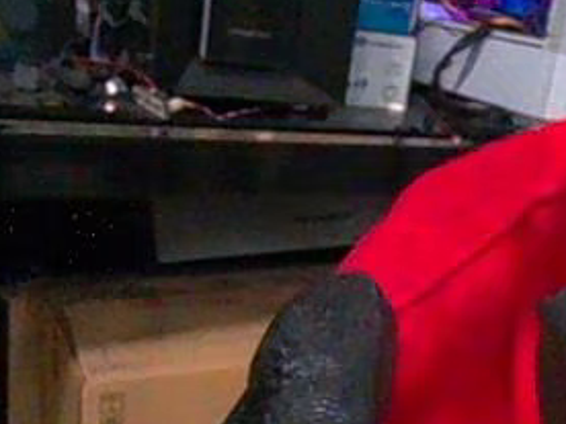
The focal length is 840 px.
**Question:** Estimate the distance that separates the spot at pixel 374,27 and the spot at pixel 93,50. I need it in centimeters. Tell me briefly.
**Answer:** The distance is about 30.6 cm.

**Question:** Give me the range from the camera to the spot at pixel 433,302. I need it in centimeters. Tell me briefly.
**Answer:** 20.6 cm, roughly.

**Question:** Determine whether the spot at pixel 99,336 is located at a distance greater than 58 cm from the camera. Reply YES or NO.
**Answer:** YES

